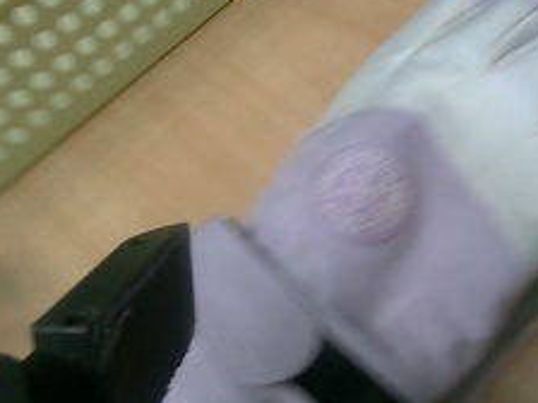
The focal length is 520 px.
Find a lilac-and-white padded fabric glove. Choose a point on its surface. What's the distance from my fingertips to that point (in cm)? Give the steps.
Where the fingertips would meet: pixel (371, 265), depth ≈ 11.2 cm
Lilac-and-white padded fabric glove: pixel (474, 145), depth ≈ 15.8 cm
Forward = object depth − fingertip depth = 15.8 − 11.2 = 4.6 cm
Right of the fingertips ≈ 3.5 cm
Down from the fingertips ≈ -3.4 cm
Distance = √(forward² + right² + down²) = √(4.6² + 3.5² + (-3.4)²) = 6.7 cm
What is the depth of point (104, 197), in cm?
27.5
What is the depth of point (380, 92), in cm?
17.5
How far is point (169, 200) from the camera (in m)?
0.266
